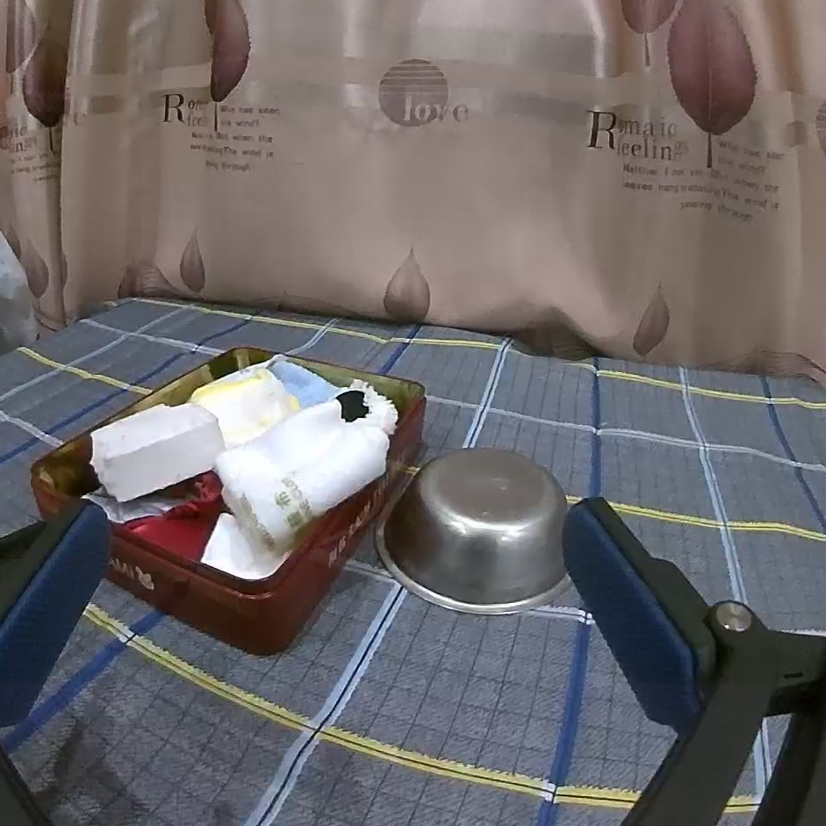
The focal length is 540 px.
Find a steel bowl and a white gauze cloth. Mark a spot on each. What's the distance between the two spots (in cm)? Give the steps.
Steel bowl: pixel (469, 539), depth ≈ 26.6 cm
White gauze cloth: pixel (312, 460), depth ≈ 26.6 cm
Difference in the image plane ≈ 9.3 cm
Depth difference = 26.6 - 26.6 = 0.0 cm
Total distance = √(difference in the image plane² + depth difference²) = √(9.3² + 0.0²) = 9.3 cm
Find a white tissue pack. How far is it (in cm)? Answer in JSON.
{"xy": [156, 448], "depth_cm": 27.6}
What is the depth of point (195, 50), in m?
0.615
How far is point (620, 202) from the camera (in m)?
0.480
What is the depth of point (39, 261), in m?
0.720
